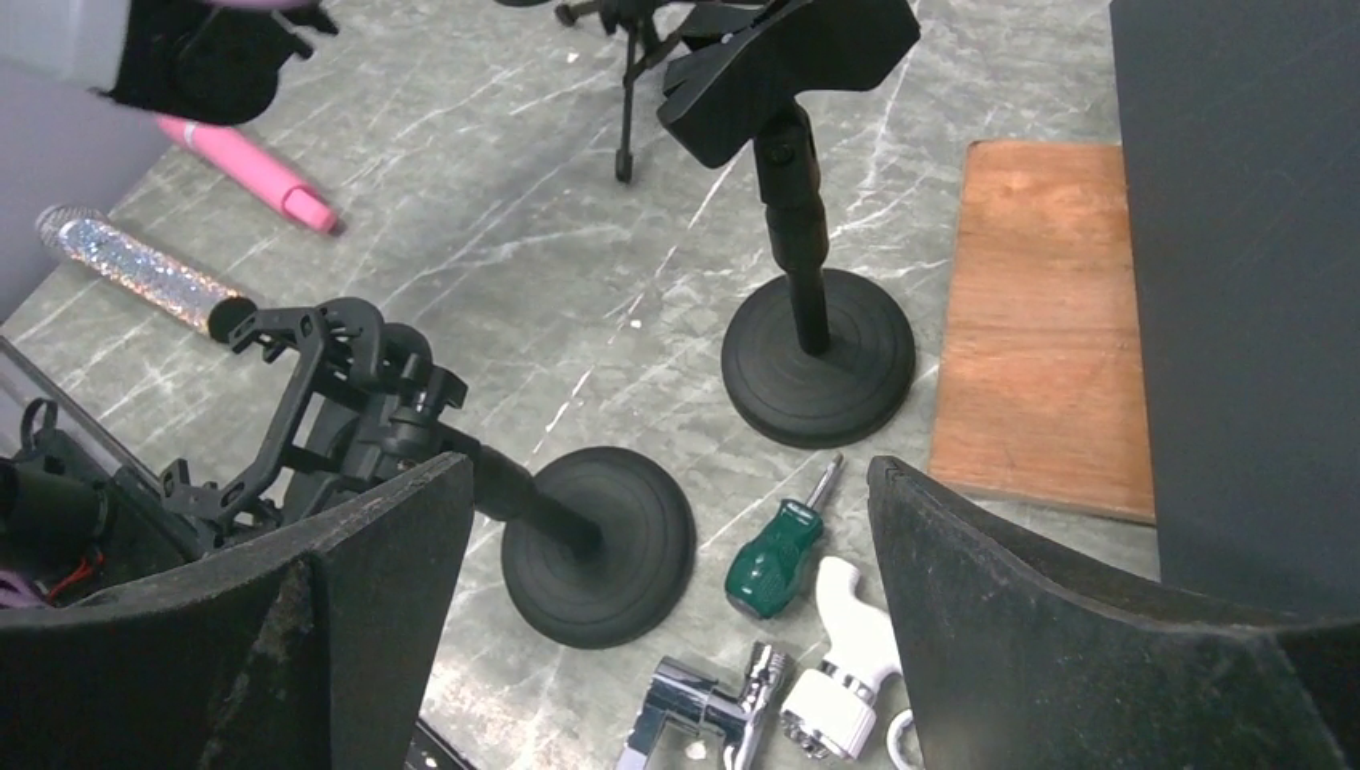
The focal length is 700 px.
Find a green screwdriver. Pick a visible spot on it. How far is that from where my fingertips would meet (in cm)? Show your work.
Where the fingertips would meet: pixel (665, 469), depth ≈ 14.9 cm
Green screwdriver: pixel (778, 551), depth ≈ 33.8 cm
Ahead = object depth - fingertip depth = 33.8 - 14.9 = 18.9 cm
Right of the fingertips ≈ 4.8 cm
Down from the fingertips ≈ 6.4 cm
Straight-line distance = sqrt(ahead^2 + right^2 + down^2) = sqrt(18.9^2 + 4.8^2 + 6.4^2) = 20.5 cm
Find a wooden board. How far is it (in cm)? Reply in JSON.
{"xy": [1051, 321], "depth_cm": 37.1}
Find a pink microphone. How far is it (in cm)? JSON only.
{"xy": [259, 166], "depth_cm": 54.8}
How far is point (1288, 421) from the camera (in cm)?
25.4
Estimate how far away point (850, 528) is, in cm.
36.4
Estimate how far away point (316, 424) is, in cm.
24.1
